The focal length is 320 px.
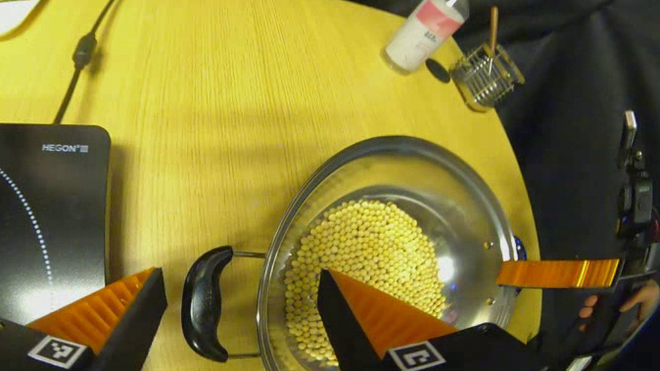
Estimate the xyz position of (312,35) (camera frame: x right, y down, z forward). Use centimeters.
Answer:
(-1.3, -22.5, 37.6)

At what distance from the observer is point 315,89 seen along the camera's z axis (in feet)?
1.099

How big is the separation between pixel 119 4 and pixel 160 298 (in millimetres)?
366

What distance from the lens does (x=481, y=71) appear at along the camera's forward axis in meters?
0.495

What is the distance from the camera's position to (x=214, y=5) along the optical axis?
1.049ft

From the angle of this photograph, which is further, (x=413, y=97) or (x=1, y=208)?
(x=413, y=97)

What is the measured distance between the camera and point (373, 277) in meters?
0.271

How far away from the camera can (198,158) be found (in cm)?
24.3

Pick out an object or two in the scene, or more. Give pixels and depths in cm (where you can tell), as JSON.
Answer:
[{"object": "pot", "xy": [392, 257], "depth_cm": 28.4}, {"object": "bottle", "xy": [425, 28], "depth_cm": 36.6}, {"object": "yellow wooden tabletop", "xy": [214, 83], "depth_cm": 27.8}, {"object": "cord", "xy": [88, 45]}]

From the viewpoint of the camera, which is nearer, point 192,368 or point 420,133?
point 192,368

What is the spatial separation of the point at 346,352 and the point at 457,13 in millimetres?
429

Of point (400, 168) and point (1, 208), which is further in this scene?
point (400, 168)

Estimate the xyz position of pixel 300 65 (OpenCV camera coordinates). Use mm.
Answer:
(-30, -159, 342)

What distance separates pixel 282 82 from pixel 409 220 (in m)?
0.210

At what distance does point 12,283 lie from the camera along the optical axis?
98mm

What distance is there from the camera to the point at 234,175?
9.90 inches

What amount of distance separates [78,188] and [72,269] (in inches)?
2.18

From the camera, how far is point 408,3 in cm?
49.5
